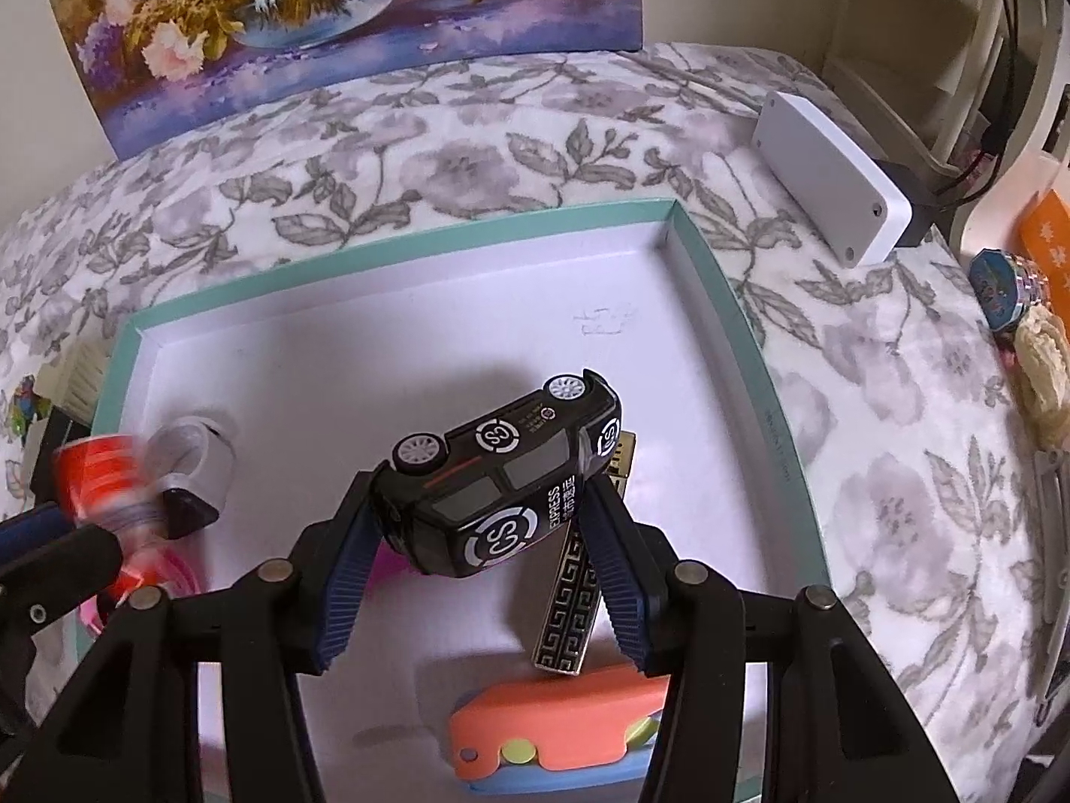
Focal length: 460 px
- With the gripper camera view in mind, would the glossy black toy car be narrower than 1 cm? Answer yes or no.
- No
- Camera directions only: what left/right, up/down and forward/back move takes the glossy black toy car at <462, 501> to the patterned gold lighter at <571, 613>? In centimeters, please.
- Right: 3.0 cm, down: 4.4 cm, forward: 2.4 cm
